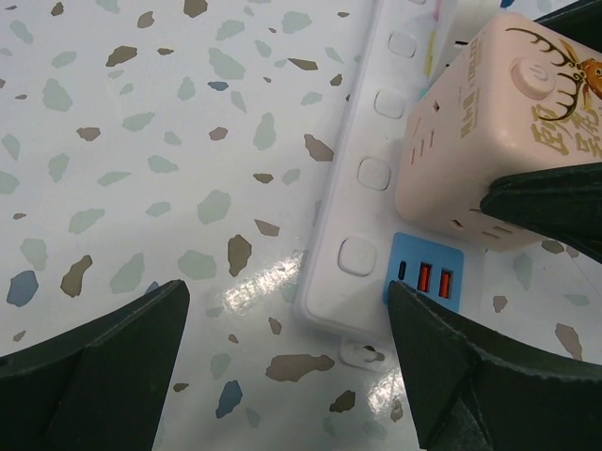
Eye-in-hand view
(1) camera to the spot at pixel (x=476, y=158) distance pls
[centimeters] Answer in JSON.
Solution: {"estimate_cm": 10.2}
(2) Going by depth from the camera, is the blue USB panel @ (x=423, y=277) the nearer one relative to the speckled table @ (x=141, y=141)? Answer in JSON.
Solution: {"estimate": true}
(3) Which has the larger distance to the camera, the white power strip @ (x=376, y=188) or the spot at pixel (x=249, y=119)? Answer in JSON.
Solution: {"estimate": "spot at pixel (x=249, y=119)"}
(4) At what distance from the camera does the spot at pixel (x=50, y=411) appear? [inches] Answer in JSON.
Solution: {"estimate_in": 2.7}
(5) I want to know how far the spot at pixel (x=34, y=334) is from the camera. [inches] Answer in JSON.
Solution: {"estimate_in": 6.1}
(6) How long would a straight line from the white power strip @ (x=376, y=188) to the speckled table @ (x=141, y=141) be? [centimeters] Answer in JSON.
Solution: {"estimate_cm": 12.4}
